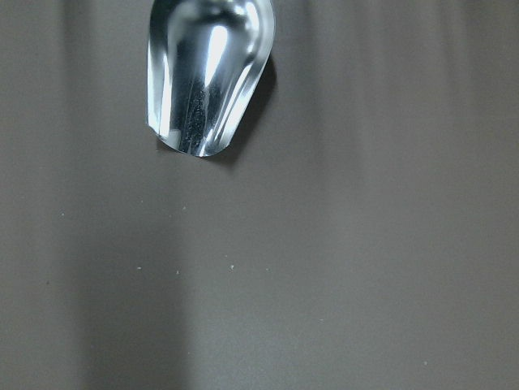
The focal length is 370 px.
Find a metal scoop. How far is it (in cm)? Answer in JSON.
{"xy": [209, 46], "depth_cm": 30.0}
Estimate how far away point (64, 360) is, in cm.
31.5
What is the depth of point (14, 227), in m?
0.317
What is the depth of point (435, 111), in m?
0.335
